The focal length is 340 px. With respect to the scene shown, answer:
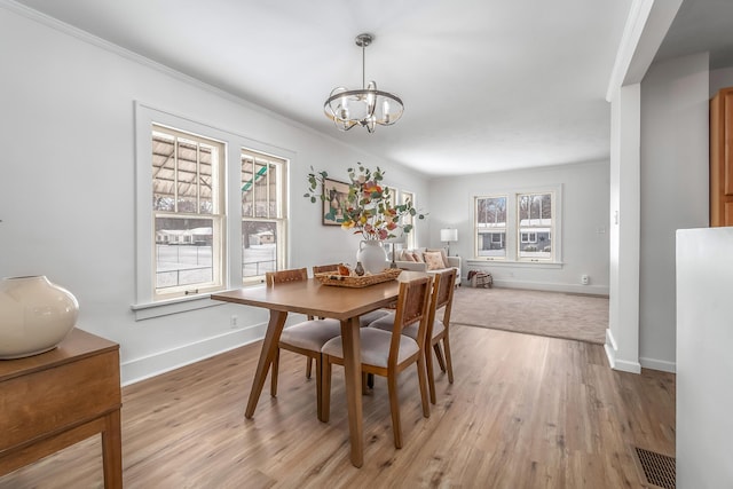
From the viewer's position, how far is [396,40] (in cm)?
243

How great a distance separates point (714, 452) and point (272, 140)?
3933 millimetres

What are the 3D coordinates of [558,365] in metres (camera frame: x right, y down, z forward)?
(1.67, 1.06, 2.94)

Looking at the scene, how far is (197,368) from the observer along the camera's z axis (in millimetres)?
2896

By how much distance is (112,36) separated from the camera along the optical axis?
2.38m

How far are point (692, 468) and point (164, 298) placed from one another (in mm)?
3335

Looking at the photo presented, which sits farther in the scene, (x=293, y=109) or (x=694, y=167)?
(x=293, y=109)

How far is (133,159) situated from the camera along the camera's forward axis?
2.62 metres

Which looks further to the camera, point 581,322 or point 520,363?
point 581,322

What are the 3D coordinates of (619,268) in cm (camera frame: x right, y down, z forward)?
(211, 20, 282)

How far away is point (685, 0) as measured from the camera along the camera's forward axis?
202cm

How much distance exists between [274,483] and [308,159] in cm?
354

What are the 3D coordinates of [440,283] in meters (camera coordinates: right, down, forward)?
(0.51, 0.27, 2.32)

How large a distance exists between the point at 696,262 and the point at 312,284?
195cm

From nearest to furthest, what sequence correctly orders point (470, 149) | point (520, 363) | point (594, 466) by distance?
point (594, 466)
point (520, 363)
point (470, 149)

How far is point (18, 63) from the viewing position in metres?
2.09

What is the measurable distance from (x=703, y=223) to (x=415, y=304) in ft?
8.07

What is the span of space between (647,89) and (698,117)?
415 millimetres

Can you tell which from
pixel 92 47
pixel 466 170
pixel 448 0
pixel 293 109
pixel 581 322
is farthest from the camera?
pixel 466 170

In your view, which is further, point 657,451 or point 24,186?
point 24,186

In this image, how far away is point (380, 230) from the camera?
251 centimetres

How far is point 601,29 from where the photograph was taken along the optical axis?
2.30 metres

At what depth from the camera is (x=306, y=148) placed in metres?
4.29
